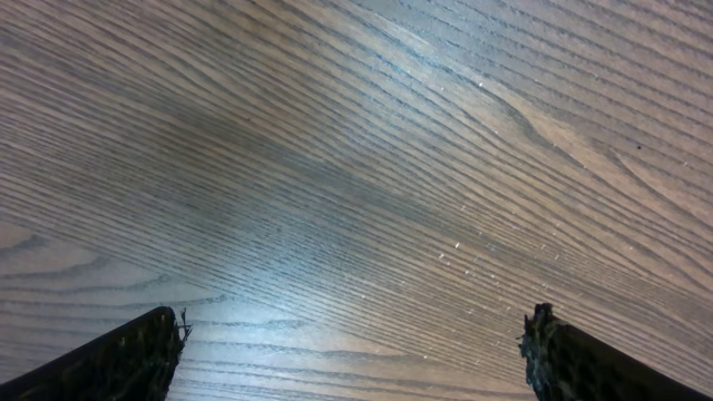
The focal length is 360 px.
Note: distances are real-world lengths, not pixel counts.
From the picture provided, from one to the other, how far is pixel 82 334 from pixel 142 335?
0.163m

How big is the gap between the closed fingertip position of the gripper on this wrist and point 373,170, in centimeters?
10.4

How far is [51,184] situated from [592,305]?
0.315 meters

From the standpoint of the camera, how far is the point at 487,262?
0.214 m

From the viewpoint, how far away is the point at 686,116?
0.197 meters

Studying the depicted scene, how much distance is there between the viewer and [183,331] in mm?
205

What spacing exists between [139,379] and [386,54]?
0.502ft

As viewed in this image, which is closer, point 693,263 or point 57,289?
point 57,289

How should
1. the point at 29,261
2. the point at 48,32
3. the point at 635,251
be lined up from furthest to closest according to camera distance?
the point at 635,251, the point at 29,261, the point at 48,32

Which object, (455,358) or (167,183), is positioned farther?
(455,358)

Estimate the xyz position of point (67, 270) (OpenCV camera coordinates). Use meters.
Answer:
(-0.150, 0.036, 0.185)

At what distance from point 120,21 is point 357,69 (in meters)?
0.103

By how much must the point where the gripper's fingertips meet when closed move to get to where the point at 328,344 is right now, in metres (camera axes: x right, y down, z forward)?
(-0.017, 0.054, 0.125)

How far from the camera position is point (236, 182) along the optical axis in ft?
0.591

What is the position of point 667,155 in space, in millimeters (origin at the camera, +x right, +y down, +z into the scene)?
(177, -26, 204)

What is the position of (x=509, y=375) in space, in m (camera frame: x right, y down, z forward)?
(0.104, 0.120, 0.247)

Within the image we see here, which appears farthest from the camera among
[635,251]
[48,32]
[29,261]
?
[635,251]

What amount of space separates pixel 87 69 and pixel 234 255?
0.108 metres

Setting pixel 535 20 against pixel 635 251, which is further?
pixel 635 251

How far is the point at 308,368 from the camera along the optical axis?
22.4 cm

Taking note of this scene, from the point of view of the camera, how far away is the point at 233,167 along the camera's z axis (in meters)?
0.178

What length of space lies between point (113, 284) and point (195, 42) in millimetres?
132

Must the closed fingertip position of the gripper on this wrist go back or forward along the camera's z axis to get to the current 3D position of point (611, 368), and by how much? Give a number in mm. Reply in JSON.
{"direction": "back", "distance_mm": 28}

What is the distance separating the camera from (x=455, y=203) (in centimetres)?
19.8

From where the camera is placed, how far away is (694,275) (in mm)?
236

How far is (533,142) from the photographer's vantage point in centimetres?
19.2

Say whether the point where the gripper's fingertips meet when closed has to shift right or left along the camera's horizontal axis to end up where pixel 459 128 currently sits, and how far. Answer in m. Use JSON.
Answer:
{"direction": "right", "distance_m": 0.053}
